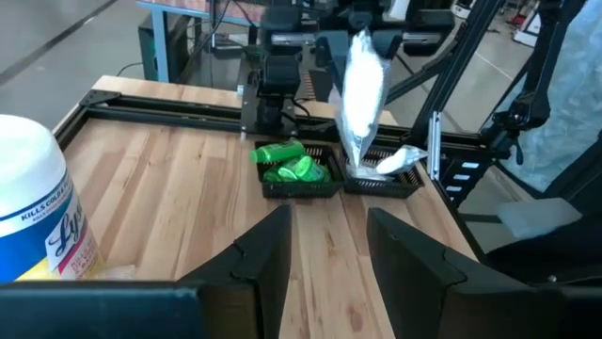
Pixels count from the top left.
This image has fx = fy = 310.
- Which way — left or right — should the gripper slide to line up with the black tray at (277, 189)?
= left
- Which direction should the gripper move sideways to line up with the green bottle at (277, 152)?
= left
